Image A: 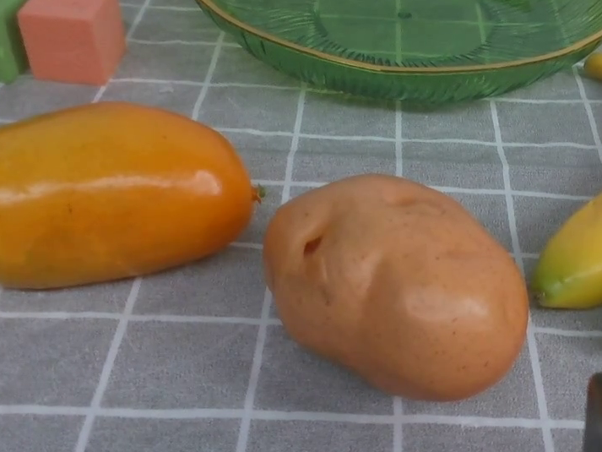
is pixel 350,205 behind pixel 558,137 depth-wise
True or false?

False

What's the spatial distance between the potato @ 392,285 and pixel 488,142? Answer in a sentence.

They're about 6.5 inches apart.

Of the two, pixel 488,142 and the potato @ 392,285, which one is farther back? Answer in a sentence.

It's pixel 488,142.

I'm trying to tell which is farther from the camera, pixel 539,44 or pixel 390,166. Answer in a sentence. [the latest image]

It's pixel 539,44.

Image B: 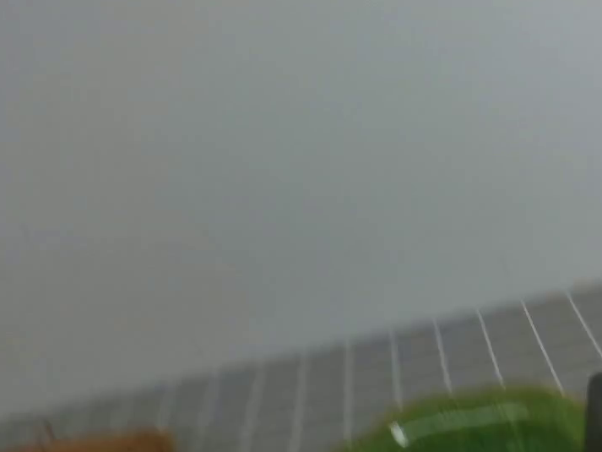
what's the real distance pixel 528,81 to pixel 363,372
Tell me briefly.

About 13.0 inches.

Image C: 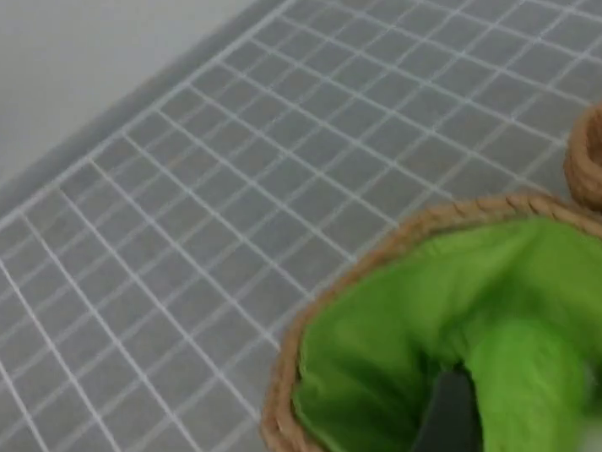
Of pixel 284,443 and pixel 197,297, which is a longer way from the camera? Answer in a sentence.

That's pixel 197,297.

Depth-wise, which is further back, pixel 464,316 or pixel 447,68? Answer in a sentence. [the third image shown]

That's pixel 447,68.

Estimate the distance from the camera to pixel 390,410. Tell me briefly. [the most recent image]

Roughly 14.3 inches from the viewpoint.

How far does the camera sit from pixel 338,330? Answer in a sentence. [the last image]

The camera is 14.0 inches from pixel 338,330.

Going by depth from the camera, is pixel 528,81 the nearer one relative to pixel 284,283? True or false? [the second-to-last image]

True

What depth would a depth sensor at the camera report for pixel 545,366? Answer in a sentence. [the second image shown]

I'd estimate 27.3 inches.

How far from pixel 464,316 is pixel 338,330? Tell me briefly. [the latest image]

Estimated: 2.5 inches.

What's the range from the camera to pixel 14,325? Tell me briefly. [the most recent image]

Looks like 26.6 inches.

